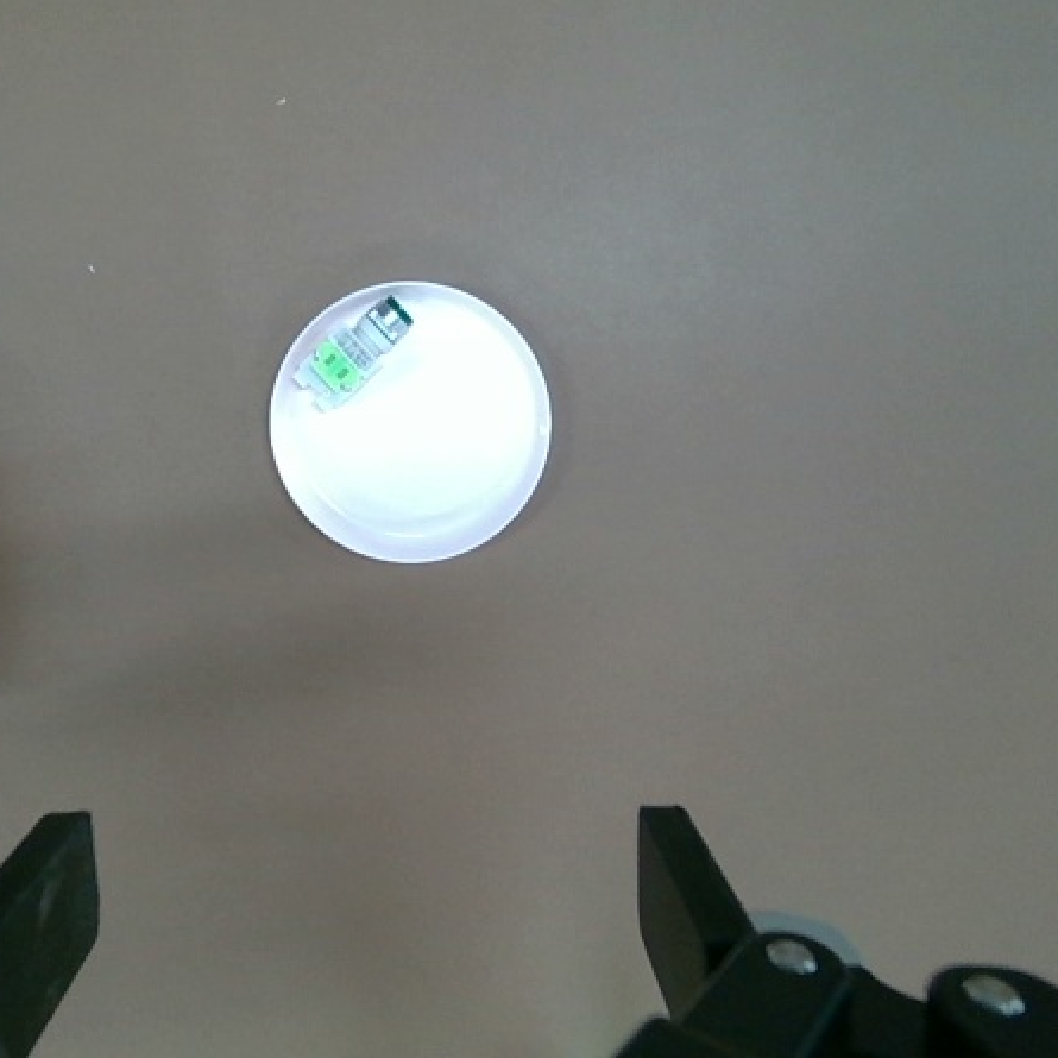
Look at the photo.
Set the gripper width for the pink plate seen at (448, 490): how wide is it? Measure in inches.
7.3
